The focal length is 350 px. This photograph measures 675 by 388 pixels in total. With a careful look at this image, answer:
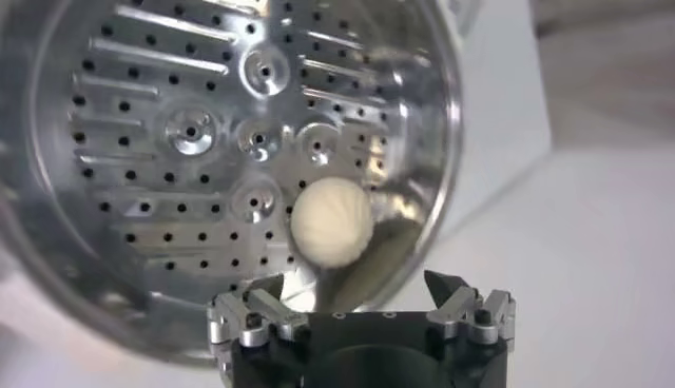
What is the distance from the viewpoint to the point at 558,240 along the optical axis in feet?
1.682

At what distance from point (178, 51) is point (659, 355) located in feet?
1.686

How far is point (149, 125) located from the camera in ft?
0.794

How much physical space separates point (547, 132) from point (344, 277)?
569mm

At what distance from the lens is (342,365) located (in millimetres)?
131

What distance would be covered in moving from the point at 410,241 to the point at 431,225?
23 millimetres

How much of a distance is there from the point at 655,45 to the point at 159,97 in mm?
1218

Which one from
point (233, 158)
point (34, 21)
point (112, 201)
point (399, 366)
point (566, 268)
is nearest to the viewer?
point (399, 366)

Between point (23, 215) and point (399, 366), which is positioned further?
point (23, 215)

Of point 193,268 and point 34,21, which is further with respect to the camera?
point 193,268

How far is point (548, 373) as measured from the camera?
0.371m

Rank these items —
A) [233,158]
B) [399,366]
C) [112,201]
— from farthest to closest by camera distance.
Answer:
[233,158] → [112,201] → [399,366]

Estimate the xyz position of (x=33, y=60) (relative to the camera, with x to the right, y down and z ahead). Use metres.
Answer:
(-0.179, -0.081, 0.200)

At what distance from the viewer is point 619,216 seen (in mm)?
503

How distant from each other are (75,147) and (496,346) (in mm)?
268

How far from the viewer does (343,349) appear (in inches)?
5.40

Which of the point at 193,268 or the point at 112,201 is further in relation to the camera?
the point at 193,268

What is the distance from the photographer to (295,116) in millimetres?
292

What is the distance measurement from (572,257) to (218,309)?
0.491m

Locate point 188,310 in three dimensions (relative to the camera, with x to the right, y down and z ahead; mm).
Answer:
(-118, 86, 269)

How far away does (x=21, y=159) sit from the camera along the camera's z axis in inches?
8.07

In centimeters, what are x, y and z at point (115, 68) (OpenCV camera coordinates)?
(-14.8, -8.7, 22.6)

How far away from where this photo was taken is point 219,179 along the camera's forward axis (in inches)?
10.78
